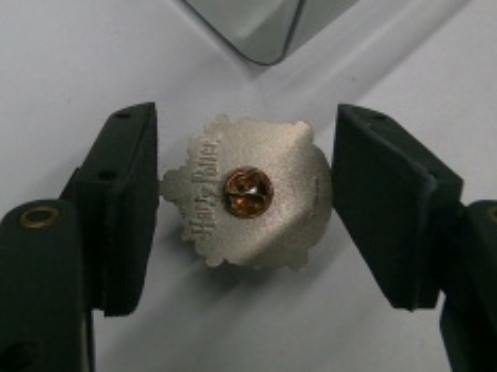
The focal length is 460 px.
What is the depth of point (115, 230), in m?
0.073
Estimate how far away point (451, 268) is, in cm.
7.3
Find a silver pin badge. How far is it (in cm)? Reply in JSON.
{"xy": [264, 226], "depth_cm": 9.4}
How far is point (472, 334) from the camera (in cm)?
6.7
